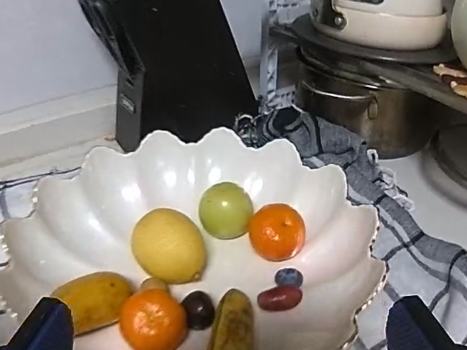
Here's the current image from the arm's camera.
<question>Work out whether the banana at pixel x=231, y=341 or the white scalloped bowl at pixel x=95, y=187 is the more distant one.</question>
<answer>white scalloped bowl</answer>
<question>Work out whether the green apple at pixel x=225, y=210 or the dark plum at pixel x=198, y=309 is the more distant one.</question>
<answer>green apple</answer>
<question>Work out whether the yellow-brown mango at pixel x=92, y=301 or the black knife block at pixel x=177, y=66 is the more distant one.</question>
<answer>black knife block</answer>
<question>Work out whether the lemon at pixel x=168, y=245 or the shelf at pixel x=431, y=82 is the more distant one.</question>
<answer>shelf</answer>
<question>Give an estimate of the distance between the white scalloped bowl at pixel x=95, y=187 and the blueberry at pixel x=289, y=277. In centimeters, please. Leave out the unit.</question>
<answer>20</answer>
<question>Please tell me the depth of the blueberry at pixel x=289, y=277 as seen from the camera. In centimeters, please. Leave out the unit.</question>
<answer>33</answer>
